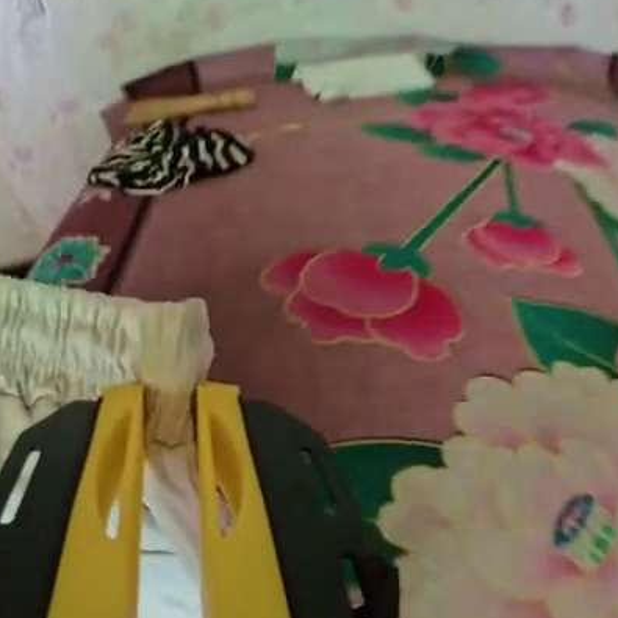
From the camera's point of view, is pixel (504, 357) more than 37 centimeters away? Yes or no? Yes
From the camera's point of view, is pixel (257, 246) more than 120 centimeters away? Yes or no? No
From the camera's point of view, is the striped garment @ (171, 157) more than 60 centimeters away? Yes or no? Yes
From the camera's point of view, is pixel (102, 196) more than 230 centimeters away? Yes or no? No
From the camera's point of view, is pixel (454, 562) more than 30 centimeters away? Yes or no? Yes
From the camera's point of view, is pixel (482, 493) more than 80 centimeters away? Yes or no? No
